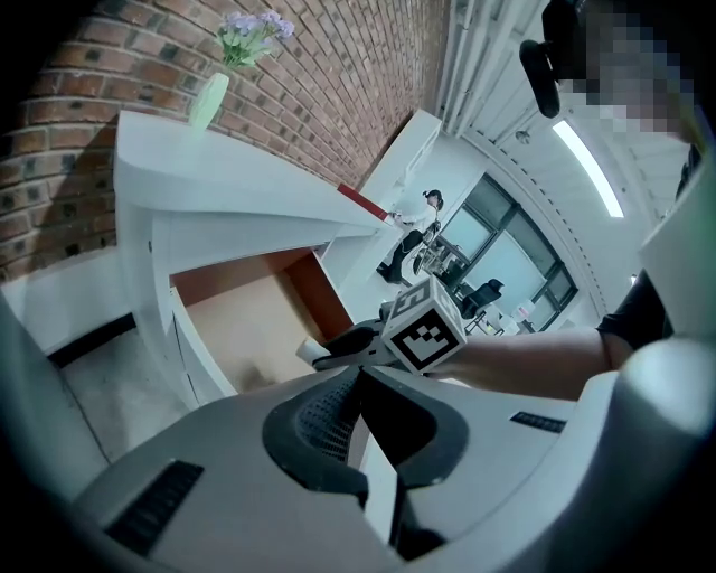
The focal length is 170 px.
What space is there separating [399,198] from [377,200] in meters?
1.02

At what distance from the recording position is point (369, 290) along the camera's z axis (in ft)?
7.31

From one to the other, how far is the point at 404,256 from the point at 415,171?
1.34 m

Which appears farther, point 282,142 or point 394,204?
point 394,204

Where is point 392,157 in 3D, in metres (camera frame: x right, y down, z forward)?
(0.344, -1.310, 1.478)

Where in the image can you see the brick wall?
(335, 80)

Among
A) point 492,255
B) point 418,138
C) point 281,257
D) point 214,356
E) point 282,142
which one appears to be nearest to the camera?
point 214,356

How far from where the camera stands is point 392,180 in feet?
5.13

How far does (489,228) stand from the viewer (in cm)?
274.5

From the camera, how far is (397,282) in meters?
2.89

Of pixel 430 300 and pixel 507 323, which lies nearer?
pixel 430 300

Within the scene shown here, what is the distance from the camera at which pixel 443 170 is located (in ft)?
7.85

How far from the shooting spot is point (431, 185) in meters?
2.52

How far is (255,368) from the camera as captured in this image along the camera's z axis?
0.842 ft

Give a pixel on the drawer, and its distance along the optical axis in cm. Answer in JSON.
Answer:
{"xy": [242, 326], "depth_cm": 27.0}

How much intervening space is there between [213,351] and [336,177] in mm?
1432

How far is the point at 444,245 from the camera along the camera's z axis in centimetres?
305.7

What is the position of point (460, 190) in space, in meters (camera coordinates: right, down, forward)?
(1.758, -1.618, 2.435)

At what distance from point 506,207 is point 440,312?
13.285 feet
